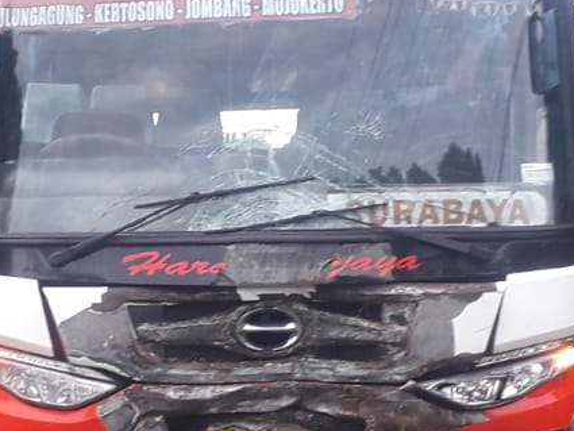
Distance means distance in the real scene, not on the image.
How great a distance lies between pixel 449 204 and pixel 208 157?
89 cm

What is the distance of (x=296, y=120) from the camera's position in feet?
20.3

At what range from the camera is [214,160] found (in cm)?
613

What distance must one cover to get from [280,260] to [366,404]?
0.59 m

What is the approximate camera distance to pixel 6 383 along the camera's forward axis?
589cm

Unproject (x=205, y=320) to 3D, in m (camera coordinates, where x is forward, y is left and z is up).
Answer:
(5.79, 0.28, -0.37)

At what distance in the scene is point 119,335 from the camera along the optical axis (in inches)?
228

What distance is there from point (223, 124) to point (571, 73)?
1.35 meters

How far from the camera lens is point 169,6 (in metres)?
6.25

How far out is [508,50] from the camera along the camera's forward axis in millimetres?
6392

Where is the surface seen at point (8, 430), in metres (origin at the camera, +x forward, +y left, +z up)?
(5.86, 0.99, -0.77)

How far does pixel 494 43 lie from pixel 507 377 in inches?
50.2

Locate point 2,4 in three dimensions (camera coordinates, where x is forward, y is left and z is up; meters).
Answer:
(6.28, 1.09, 0.81)

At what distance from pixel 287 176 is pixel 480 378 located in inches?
39.4

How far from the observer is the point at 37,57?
20.4 ft

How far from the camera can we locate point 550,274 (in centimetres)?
617

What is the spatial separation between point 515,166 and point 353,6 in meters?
0.85

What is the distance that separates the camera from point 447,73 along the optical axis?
6.31 meters
